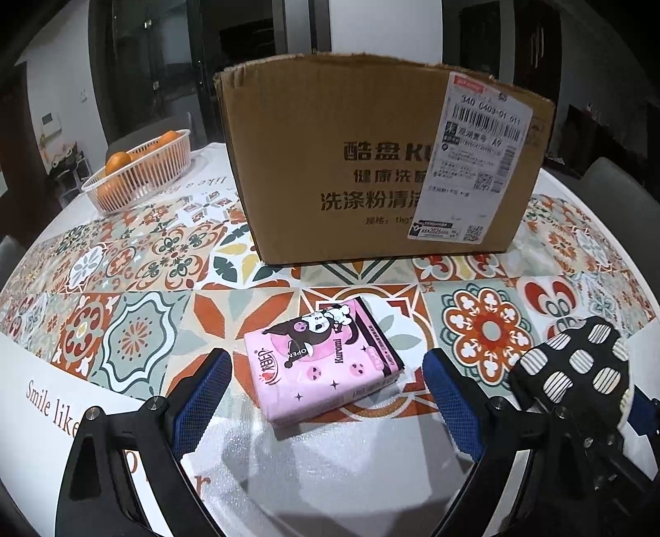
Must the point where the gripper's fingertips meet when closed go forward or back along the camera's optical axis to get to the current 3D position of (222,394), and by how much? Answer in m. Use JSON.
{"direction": "back", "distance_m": 0.031}

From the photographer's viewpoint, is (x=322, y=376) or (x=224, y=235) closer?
(x=322, y=376)

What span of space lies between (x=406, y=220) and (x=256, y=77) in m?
0.134

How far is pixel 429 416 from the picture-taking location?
0.380 feet

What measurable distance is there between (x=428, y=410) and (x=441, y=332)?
53mm

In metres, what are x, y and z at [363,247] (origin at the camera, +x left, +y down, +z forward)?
(-0.027, -0.025, 0.187)

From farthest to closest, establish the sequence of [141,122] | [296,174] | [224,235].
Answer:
[141,122]
[224,235]
[296,174]

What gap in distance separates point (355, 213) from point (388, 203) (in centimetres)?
2.3

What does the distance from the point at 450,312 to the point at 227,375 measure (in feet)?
0.478

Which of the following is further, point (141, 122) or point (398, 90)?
point (141, 122)

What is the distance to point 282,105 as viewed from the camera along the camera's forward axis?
10.9 cm

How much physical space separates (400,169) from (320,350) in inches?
4.50

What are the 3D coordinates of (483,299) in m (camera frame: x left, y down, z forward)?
(-0.119, 0.014, 0.167)

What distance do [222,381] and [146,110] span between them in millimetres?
1884

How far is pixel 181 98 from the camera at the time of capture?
1.059 m

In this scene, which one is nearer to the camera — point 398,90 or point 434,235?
point 398,90

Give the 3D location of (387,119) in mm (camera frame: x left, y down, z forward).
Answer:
(-33, -89, 117)

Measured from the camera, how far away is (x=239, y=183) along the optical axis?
0.145 meters

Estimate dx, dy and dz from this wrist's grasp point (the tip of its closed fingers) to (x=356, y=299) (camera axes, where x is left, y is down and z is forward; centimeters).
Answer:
(-1.7, -2.4, 1.2)

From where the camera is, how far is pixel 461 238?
18.3 centimetres

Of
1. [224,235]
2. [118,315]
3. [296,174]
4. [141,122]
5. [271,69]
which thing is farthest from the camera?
[141,122]

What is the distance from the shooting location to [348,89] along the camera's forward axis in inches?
4.12

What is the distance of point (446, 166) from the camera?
5.44 inches

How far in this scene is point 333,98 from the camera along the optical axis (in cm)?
10.8

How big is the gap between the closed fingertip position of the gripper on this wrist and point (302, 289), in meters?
0.064

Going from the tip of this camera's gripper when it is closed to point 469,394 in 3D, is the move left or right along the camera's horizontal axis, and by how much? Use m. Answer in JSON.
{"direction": "right", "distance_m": 0.050}

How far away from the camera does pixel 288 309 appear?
0.172m
